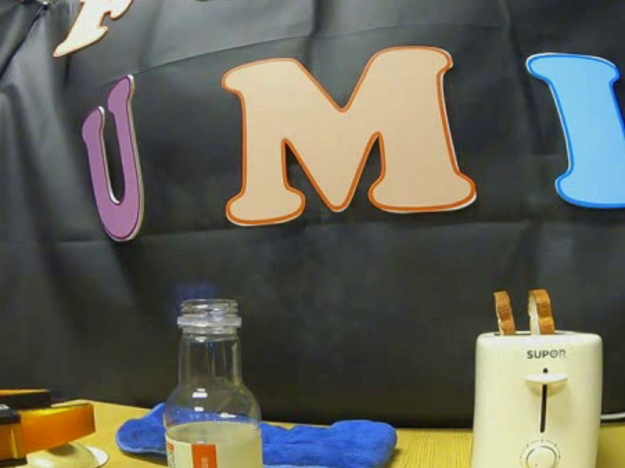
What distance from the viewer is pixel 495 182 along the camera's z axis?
0.571 meters

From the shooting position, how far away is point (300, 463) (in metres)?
0.382

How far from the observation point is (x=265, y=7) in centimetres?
73.2

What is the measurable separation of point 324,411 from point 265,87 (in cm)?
58.7

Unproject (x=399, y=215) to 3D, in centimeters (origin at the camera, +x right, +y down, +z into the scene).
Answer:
(12.0, -3.2, 60.6)

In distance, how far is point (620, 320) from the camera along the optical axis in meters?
0.492

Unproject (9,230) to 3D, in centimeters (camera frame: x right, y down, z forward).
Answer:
(-65.5, -4.4, 80.5)

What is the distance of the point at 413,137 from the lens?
610 millimetres

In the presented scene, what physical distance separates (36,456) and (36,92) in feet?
3.139

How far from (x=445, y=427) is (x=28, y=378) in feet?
2.572

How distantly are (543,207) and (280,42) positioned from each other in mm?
515

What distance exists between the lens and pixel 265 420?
2.090 ft

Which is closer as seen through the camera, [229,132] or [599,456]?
[599,456]

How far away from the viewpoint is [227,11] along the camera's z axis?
29.79 inches

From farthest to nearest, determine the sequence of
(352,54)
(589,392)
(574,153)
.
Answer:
(352,54) > (574,153) > (589,392)

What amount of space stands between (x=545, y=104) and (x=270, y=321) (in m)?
0.553

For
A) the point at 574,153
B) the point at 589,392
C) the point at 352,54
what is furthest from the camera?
the point at 352,54

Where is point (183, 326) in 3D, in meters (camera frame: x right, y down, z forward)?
(-0.081, 0.063, 0.261)

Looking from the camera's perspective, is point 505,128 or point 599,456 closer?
point 599,456

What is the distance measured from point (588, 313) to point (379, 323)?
29.7cm

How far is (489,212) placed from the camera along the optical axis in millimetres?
569

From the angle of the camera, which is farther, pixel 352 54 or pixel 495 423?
pixel 352 54

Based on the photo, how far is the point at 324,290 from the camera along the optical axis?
0.626 meters
